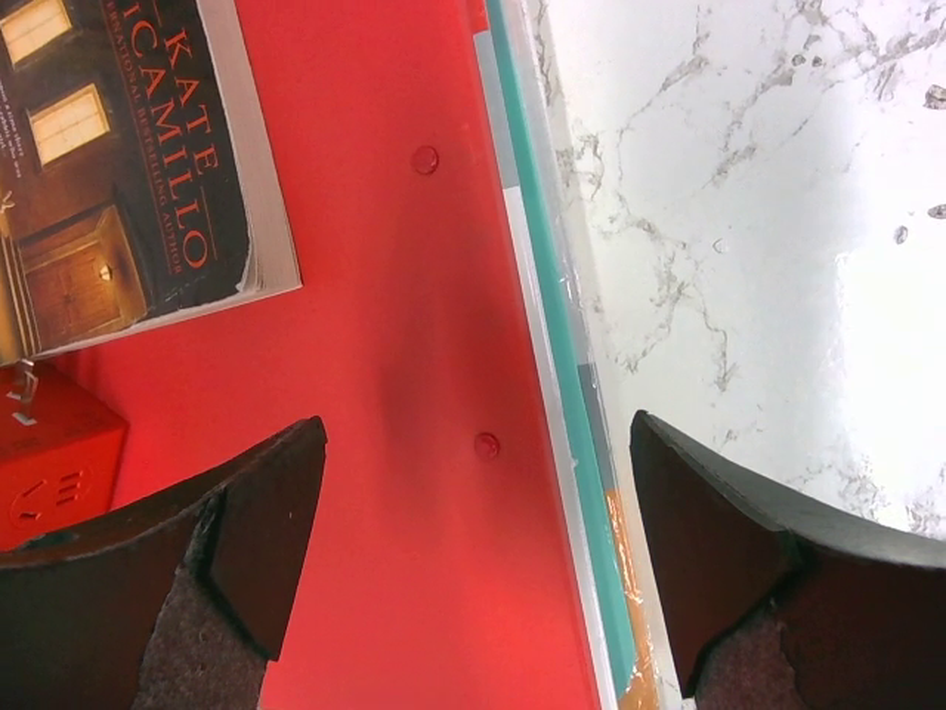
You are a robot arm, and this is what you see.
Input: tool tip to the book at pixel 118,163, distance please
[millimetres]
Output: approximately 158 mm
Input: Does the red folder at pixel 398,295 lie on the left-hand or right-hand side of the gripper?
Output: left
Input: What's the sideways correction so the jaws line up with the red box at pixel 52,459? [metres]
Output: left: 0.165 m
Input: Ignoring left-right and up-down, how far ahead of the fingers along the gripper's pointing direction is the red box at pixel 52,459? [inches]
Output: approximately 1.2 in
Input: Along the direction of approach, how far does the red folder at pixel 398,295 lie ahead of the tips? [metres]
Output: approximately 0.050 m
